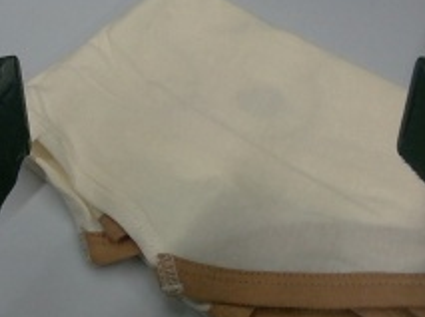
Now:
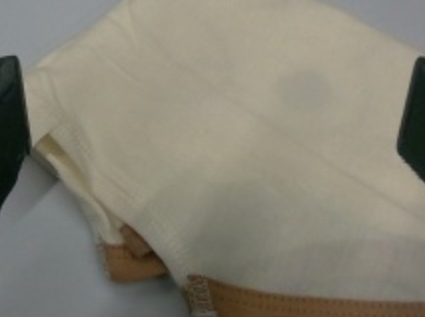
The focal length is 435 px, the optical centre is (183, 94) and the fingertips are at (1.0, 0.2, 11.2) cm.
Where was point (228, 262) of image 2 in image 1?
[193, 243]
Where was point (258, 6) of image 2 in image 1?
[220, 32]
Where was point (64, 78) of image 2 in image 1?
[51, 94]
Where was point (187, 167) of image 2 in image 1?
[158, 166]
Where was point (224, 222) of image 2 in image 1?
[190, 210]
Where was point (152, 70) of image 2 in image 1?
[128, 87]
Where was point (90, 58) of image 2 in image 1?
[74, 77]
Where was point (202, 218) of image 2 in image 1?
[171, 208]
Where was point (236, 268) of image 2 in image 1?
[200, 248]
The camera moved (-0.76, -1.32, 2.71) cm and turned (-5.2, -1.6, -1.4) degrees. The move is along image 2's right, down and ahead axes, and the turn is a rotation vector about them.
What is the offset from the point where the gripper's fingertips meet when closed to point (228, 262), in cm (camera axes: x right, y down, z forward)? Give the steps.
In image 1: (193, 243)
Lens distortion: small
With the camera's turn undone = (193, 243) rotated by (5.2, 1.6, 1.4) degrees = (202, 201)
Shift in y = 201 − 262 = -61 px
Pixels from centre = 201 − 94 = 107 px
Depth = (focal length × move down − pixels from centre × move ahead) ÷ shift = (435 × (-1.32) − 107 × 2.71) ÷ (-61) = (-574.2 − 289.97) ÷ (-61) = -864.17 ÷ (-61) = 14.2 cm
Right of the camera = (x − centre x) × depth ÷ focal length = (228 − 183) × 14.2 ÷ 435 = 1.5 cm
Down from the camera = (y − centre y) × depth ÷ focal length = (262 − 94) × 14.2 ÷ 435 = 5.5 cm
Offset = (right, down, depth) − fingertips = (1.5, 5.5, 14.2) − (1.0, 0.2, 11.2) = (0.5, 5.3, 3.0) cm
Between the fingers? no
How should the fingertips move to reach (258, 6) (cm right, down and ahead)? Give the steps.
In image 1: (220, 32)
Lens distortion: small
With the camera's turn undone = (220, 32) rotated by (5.2, 1.6, 1.4) degrees = (235, -8)
Shift in x = 235 − 258 = -23 px
Pixels from centre = 235 − 183 = 52 px
Depth = (focal length × move right − pixels from centre × move ahead) ÷ shift = (435 × (-0.76) − 52 × 2.71) ÷ (-23) = (-330.6 − 140.92) ÷ (-23) = -471.52 ÷ (-23) = 20.5 cm
Right of the camera = (x − centre x) × depth ÷ focal length = (258 − 183) × 20.5 ÷ 435 = 3.5 cm
Down from the camera = (y − centre y) × depth ÷ focal length = (6 − 94) × 20.5 ÷ 435 = -4.1 cm
Offset = (right, down, depth) − fingertips = (3.5, -4.1, 20.5) − (1.0, 0.2, 11.2) = (2.5, -4.3, 9.3) cm
Between the fingers? no
